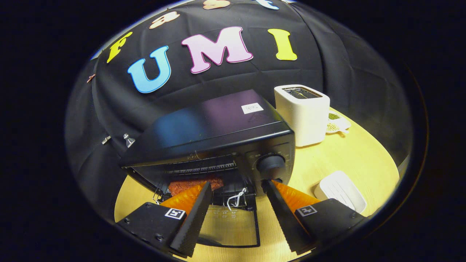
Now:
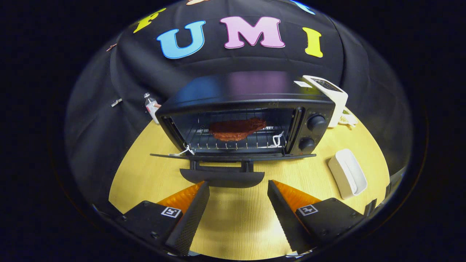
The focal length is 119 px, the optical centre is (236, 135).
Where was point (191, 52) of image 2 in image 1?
[161, 84]
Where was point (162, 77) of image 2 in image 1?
[140, 114]
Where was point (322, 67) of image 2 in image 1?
[300, 70]
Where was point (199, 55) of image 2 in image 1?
[170, 85]
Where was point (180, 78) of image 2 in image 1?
[156, 113]
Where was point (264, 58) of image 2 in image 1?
[235, 76]
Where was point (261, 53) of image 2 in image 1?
[230, 71]
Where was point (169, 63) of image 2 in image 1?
[144, 97]
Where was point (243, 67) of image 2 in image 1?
[215, 92]
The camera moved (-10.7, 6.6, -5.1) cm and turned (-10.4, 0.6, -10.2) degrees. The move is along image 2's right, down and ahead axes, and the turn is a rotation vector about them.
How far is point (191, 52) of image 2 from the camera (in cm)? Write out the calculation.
Match in image 1: (161, 84)
Lens distortion: too large to triangulate
Estimated depth ~ 51.7 cm
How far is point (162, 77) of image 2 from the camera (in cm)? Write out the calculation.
Match in image 1: (140, 114)
Lens distortion: too large to triangulate
Estimated depth ~ 60.0 cm
